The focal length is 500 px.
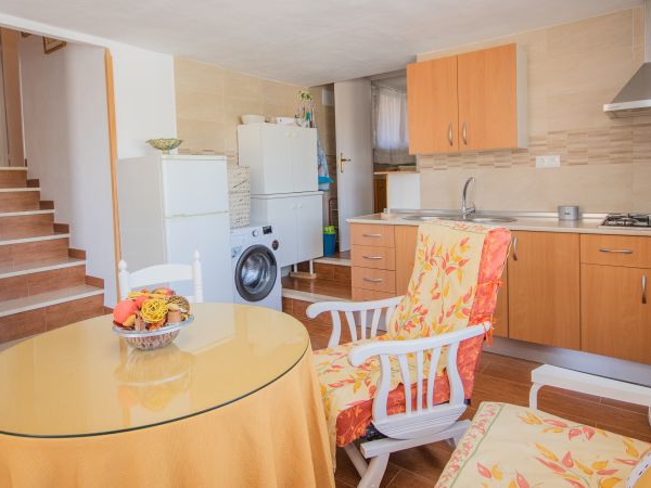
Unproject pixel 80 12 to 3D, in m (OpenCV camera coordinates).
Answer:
(-1.57, -1.49, 3.19)

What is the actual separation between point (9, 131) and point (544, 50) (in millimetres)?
5627

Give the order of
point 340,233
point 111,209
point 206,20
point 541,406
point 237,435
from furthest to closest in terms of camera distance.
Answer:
point 340,233 > point 111,209 > point 206,20 > point 541,406 > point 237,435

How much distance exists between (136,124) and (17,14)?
107 centimetres

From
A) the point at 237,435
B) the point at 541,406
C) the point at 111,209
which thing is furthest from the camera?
the point at 111,209

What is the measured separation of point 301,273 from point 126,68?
2655 millimetres

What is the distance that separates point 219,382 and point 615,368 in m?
2.67

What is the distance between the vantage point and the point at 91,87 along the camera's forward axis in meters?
4.01

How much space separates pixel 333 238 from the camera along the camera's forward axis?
575 cm

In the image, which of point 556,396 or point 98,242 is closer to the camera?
point 556,396

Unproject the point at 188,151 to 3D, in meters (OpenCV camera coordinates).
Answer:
(-1.24, -0.83, 4.47)

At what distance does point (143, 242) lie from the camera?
380cm

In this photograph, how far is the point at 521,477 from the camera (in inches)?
49.3

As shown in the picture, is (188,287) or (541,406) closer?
(541,406)

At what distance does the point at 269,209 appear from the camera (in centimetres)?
485

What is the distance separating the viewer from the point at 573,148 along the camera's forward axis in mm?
3635

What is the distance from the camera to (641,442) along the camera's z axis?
1.41 meters

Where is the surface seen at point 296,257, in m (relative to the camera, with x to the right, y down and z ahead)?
(-0.30, 0.14, 5.17)

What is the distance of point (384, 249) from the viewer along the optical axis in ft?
12.9

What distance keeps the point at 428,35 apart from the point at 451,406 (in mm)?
2952

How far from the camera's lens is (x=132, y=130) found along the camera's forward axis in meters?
4.00

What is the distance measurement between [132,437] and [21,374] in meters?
0.55

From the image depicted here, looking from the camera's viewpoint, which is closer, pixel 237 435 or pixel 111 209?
pixel 237 435
